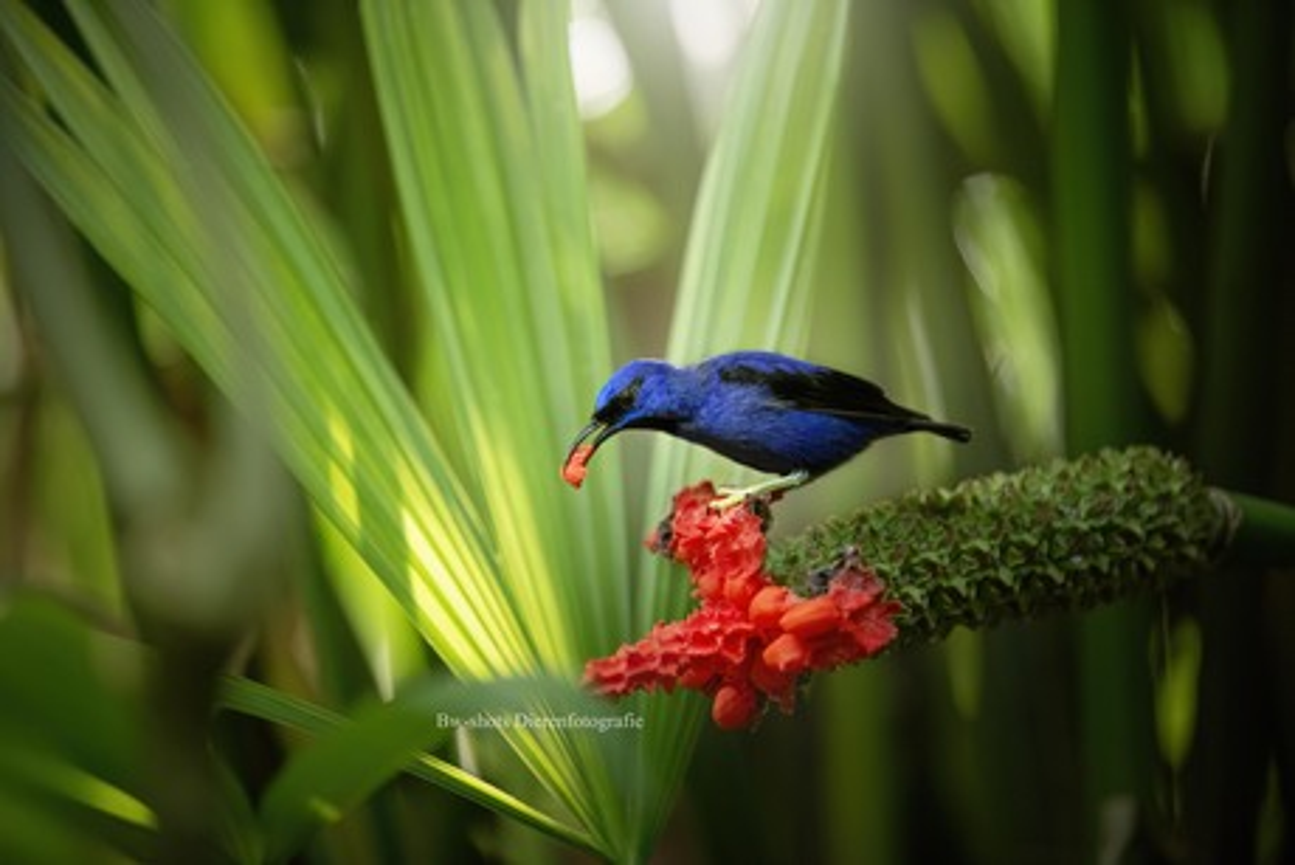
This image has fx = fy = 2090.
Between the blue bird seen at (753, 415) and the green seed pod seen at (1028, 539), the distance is 3.4 in.
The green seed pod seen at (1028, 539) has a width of 1.4 in.
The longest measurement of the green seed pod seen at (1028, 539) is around 4.6 in.
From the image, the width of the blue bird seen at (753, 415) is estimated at 1.6 in.
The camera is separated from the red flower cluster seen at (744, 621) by 20.8 in.
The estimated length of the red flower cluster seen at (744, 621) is 3.1 in.
